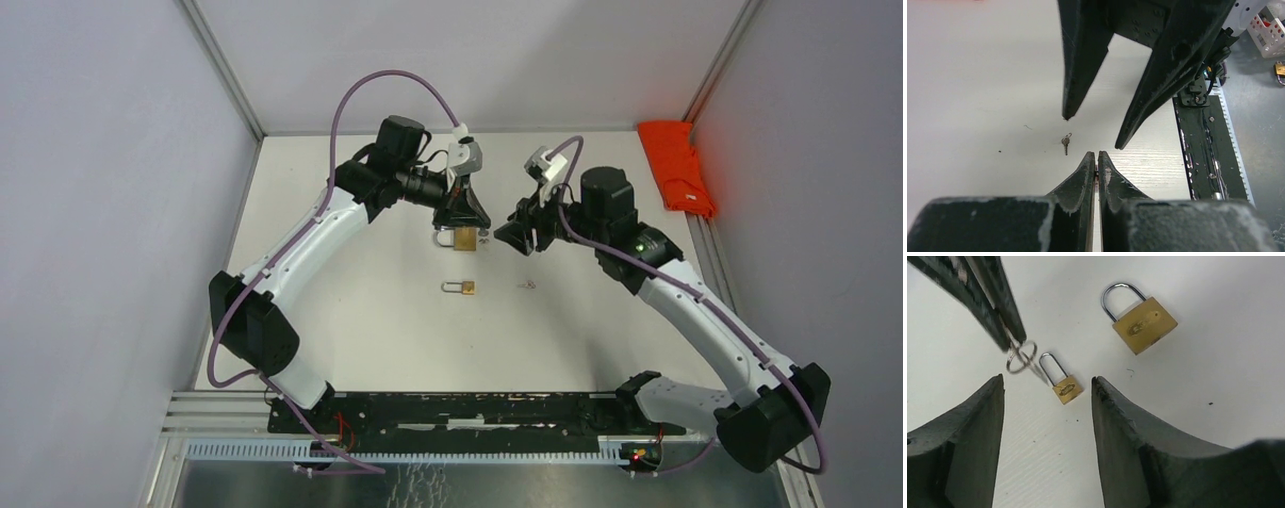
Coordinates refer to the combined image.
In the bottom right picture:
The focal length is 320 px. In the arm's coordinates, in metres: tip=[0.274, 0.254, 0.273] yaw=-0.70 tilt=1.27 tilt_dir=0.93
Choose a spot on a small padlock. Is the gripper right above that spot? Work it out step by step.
Small padlock: at (1062, 383)
Going straight down, the gripper lands at: (1089, 437)
Error right in the picture ~ -0.031 m
Error up in the picture ~ 0.068 m
Picture right, in the arm's axes = (cos(yaw), sin(yaw)) = (cos(-0.70), sin(-0.70)) = (0.765, -0.644)
Picture up, in the arm's axes = (-sin(yaw), cos(yaw)) = (0.644, 0.765)
Move = error right * picture right + error up * picture up = -0.031 * (0.765, -0.644) + 0.068 * (0.644, 0.765) = (0.020, 0.072) m
Target = tip + move = (0.274, 0.254) + (0.020, 0.072) = (0.294, 0.326) m
Distance to move = sqrt(0.020**2 + 0.072**2) = 0.075 m
Lined up (within 0.02 m)? 0.075 >= 0.02, so no
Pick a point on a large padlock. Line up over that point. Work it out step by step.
Large padlock: at (1138, 321)
Going straight down, the gripper lands at: (1089, 437)
Error right in the picture ~ 0.070 m
Error up in the picture ~ 0.143 m
Picture right, in the arm's axes = (cos(yaw), sin(yaw)) = (cos(-0.70), sin(-0.70)) = (0.765, -0.644)
Picture up, in the arm's axes = (-sin(yaw), cos(yaw)) = (0.644, 0.765)
Move = error right * picture right + error up * picture up = 0.070 * (0.765, -0.644) + 0.143 * (0.644, 0.765) = (0.146, 0.064) m
Target = tip + move = (0.274, 0.254) + (0.146, 0.064) = (0.420, 0.318) m
Distance to move = sqrt(0.146**2 + 0.064**2) = 0.159 m
Lined up before moving (within 0.02 m)? 0.159 >= 0.02, so no
